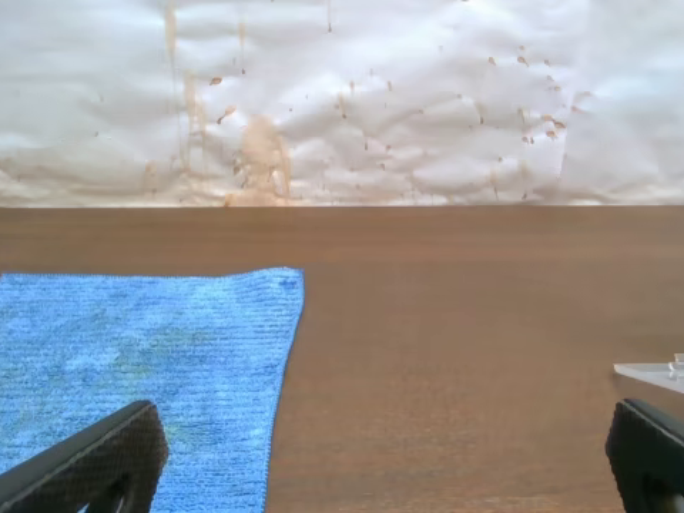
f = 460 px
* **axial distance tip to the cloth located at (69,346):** 0.208 m.
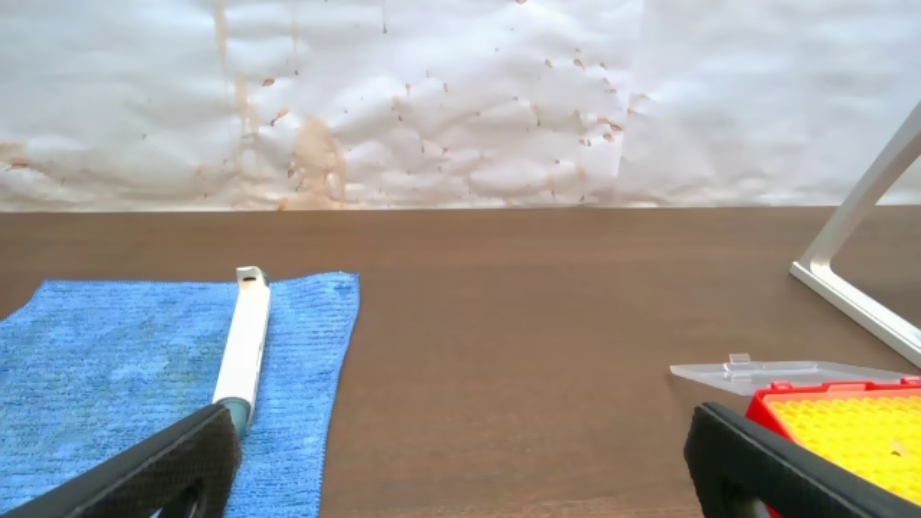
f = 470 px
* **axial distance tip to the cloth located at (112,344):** 0.210 m.
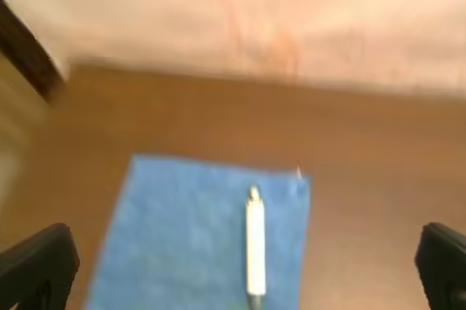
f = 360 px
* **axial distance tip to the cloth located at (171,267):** 0.261 m.
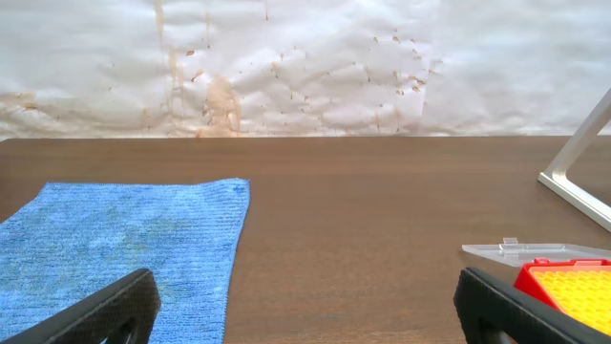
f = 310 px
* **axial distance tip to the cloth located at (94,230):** 0.210 m.
